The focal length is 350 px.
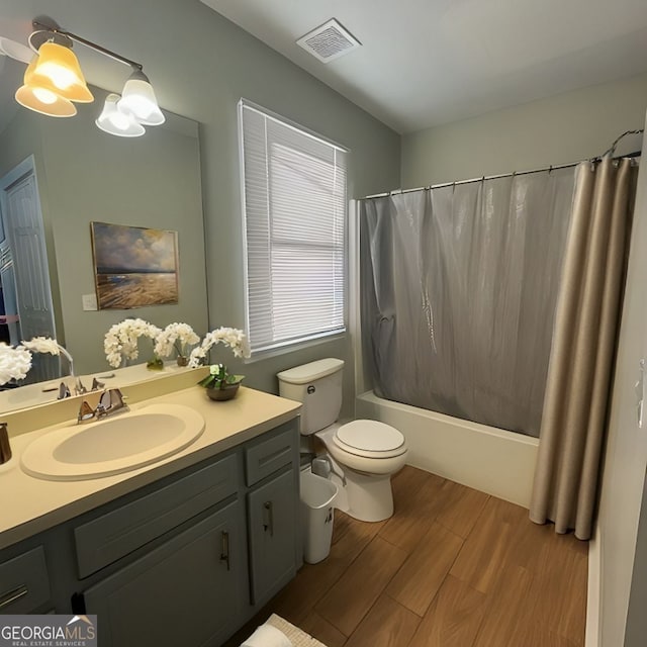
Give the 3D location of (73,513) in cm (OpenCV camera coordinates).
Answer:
(-58, 44, 80)

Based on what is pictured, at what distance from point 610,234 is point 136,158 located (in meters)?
2.15

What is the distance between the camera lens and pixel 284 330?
2129mm

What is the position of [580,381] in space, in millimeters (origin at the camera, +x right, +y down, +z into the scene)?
(1277, 288, 1720)

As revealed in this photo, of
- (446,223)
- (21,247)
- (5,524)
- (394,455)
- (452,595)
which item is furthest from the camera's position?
(446,223)

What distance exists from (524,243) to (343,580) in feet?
6.55

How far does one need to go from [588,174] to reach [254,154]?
167 centimetres

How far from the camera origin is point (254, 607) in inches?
50.9

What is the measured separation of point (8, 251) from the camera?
1.13 meters

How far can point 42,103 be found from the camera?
1.12 m

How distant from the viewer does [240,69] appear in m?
1.70

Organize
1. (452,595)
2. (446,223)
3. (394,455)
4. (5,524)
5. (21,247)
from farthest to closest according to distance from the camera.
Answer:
(446,223) > (394,455) > (452,595) > (21,247) > (5,524)

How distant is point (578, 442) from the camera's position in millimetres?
1762

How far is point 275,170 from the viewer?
1967 mm

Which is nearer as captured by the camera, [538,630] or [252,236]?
[538,630]

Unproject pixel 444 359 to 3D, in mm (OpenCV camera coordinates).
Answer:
(826, 245, 2369)

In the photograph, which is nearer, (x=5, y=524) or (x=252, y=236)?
(x=5, y=524)

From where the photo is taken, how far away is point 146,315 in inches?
58.1

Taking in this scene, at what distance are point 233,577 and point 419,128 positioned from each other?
310cm

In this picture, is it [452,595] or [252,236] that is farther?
[252,236]

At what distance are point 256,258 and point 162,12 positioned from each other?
1.08m

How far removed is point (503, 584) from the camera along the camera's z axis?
153 cm

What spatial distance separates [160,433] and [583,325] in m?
1.96
